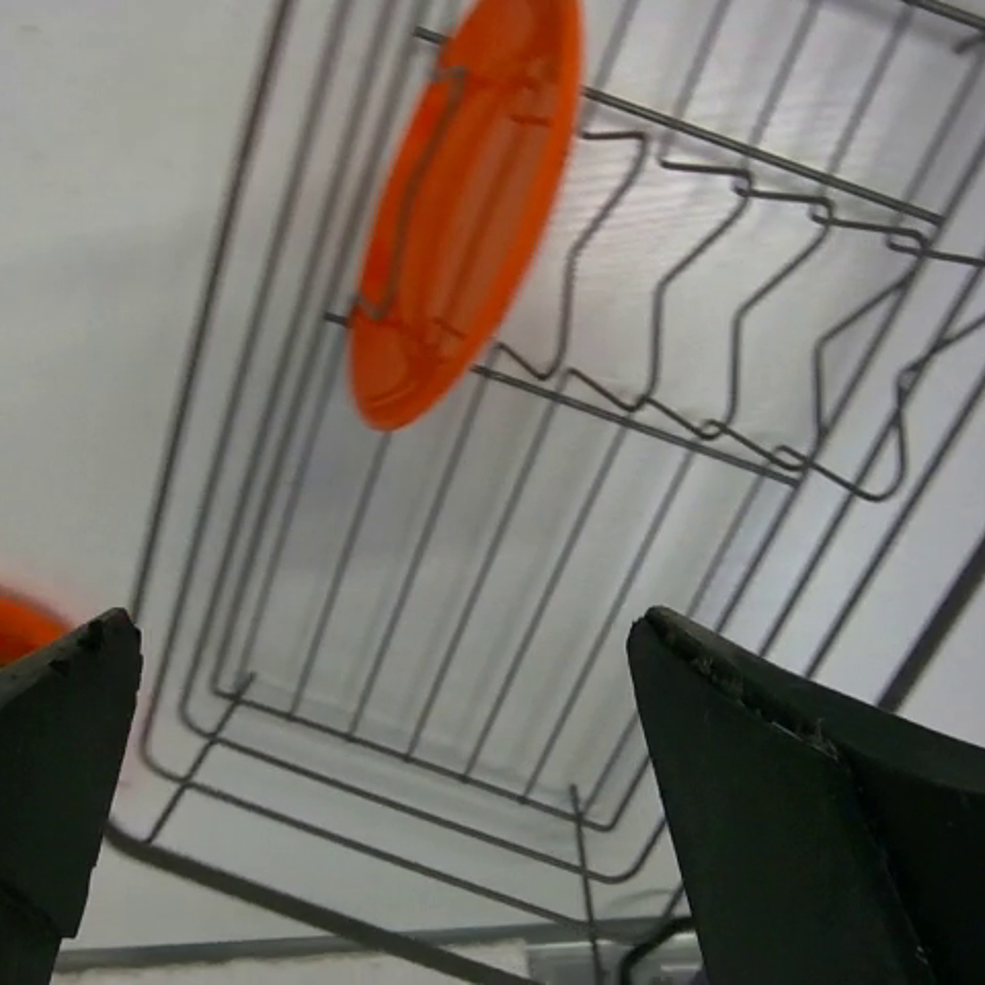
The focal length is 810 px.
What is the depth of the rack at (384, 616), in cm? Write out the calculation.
Real span ≈ 32.5 cm
Edge pixels: (185, 362), (900, 539)
Apparent span = √((900 − 185)² + (539 − 362)²) = 737 px
Distance from the camera = focal length × real span ÷ apparent span = 810 × 32.5 ÷ 737 = 35.7 cm
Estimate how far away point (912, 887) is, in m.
0.07
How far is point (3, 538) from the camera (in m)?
0.40
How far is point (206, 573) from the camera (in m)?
0.39
